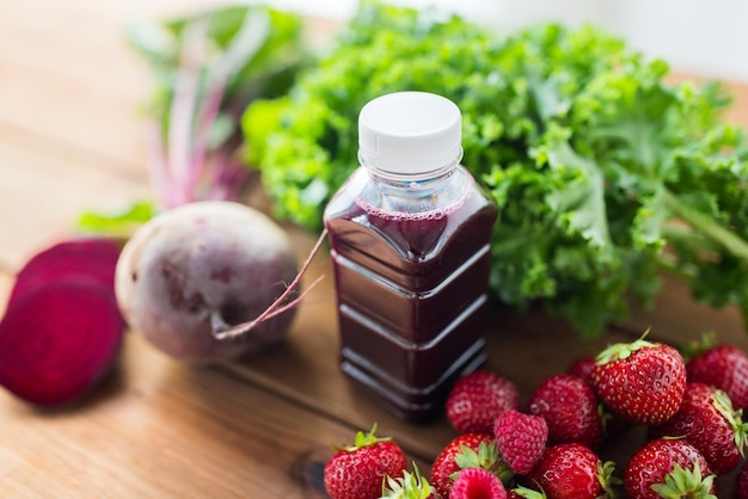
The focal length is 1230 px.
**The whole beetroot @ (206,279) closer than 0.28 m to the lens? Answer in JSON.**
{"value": false}

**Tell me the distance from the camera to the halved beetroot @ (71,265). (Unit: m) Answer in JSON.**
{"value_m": 0.566}

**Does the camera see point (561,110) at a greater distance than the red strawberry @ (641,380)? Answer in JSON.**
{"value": true}

